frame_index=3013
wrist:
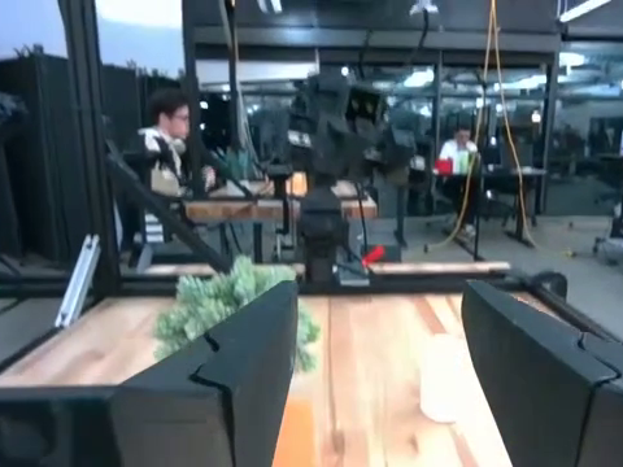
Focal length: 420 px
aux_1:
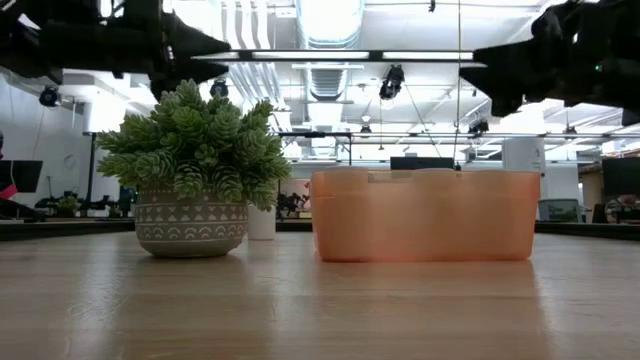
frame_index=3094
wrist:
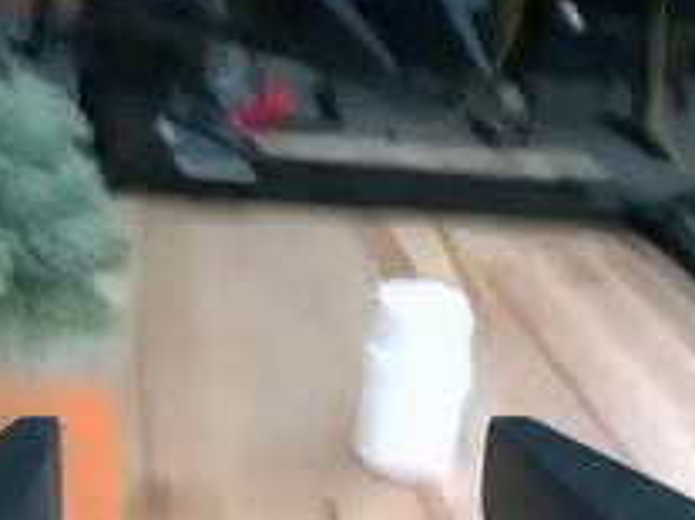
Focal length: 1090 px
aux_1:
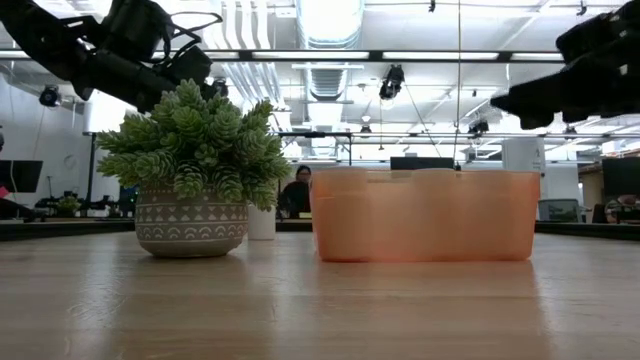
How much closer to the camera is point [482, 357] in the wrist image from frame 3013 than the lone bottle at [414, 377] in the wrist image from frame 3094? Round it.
35 centimeters
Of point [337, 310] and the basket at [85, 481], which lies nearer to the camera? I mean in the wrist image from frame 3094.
The basket at [85, 481]
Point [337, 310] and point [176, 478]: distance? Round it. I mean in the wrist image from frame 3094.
20 centimeters
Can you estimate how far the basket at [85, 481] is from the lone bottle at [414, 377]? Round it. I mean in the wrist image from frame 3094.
16 centimeters
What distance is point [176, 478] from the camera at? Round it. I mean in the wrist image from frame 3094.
43 centimeters
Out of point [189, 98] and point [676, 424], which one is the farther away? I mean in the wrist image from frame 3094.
Point [189, 98]
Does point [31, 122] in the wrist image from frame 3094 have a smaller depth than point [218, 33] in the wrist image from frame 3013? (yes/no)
Yes
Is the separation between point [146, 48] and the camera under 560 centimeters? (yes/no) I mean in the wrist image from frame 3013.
Yes
